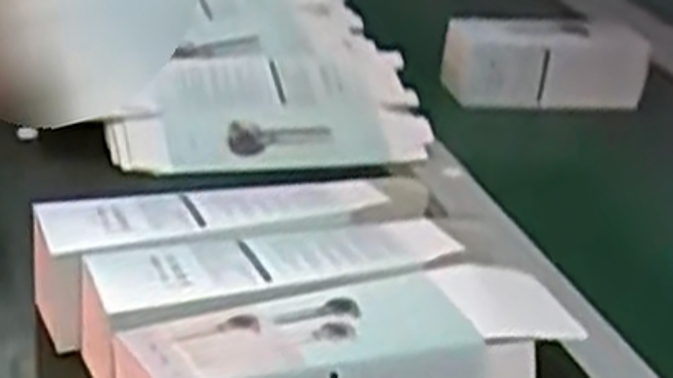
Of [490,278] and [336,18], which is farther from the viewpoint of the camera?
[336,18]

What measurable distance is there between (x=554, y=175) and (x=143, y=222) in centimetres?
57.3

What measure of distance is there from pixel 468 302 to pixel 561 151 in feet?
1.861

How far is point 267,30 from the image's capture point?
1054 mm

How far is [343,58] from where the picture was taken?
99.2 centimetres

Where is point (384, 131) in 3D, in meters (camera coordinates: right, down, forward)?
(0.036, -0.043, 0.917)

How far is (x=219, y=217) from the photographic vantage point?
2.144 ft

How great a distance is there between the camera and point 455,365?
56.5 centimetres

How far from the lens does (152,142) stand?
892 mm

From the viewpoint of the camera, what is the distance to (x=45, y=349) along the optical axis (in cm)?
63.0

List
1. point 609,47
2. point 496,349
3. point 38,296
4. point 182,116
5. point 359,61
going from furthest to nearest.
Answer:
point 609,47, point 359,61, point 182,116, point 38,296, point 496,349

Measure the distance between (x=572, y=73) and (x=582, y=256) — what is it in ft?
0.587

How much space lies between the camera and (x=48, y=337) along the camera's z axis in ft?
2.071

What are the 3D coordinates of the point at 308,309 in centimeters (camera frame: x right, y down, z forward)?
(-1.3, 5.7, 57.4)

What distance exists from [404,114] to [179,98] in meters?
0.171

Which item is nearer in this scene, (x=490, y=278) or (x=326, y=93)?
(x=490, y=278)

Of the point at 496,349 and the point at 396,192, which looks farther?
the point at 396,192

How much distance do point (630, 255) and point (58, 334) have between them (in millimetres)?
677

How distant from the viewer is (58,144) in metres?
0.902

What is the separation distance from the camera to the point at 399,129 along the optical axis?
919 mm

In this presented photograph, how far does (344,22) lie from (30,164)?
293mm

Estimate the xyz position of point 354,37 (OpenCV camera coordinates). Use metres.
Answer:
(0.015, -0.128, 1.029)

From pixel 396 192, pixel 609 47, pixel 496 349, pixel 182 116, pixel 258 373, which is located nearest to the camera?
pixel 258 373
